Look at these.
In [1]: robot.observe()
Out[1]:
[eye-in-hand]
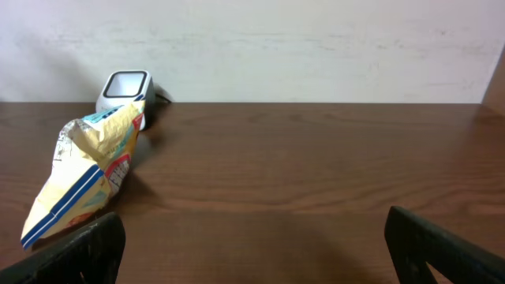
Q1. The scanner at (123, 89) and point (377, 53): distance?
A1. Going straight from the scanner at (123, 89) to point (377, 53) covers 53.0 centimeters.

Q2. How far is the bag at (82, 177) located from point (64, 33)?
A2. The distance separating the bag at (82, 177) and point (64, 33) is roughly 43.3 centimeters.

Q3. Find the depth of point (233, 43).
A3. Point (233, 43) has a depth from the camera of 54.3 centimeters.

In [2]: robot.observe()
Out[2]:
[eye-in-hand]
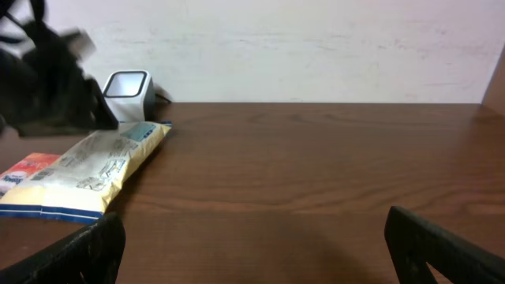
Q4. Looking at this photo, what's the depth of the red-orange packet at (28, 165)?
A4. The range from the camera to the red-orange packet at (28, 165) is 35.0 centimeters.

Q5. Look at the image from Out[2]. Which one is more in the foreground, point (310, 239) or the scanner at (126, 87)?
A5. Looking at point (310, 239) and the scanner at (126, 87), the camera sits closer to point (310, 239).

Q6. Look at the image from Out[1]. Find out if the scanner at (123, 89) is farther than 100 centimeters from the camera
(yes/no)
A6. no

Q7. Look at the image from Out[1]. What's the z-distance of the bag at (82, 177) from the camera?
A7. The depth of the bag at (82, 177) is 27.1 centimeters.

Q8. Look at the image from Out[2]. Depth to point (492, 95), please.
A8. The distance between the camera and point (492, 95) comes out to 56.9 centimeters.

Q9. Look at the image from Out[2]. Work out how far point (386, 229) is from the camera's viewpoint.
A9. Point (386, 229) is at a depth of 9.5 centimeters.

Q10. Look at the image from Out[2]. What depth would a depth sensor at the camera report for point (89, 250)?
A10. From the lens, point (89, 250) is about 7.4 centimeters away.

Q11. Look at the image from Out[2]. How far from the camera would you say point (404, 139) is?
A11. Seen from the camera, point (404, 139) lies at a depth of 46.0 centimeters.

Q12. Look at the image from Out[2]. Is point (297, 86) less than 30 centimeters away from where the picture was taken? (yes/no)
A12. no

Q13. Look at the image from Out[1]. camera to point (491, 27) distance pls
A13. Seen from the camera, point (491, 27) lies at a depth of 51.8 centimeters.

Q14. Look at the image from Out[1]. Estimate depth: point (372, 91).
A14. The distance between the lens and point (372, 91) is 59.2 centimeters.

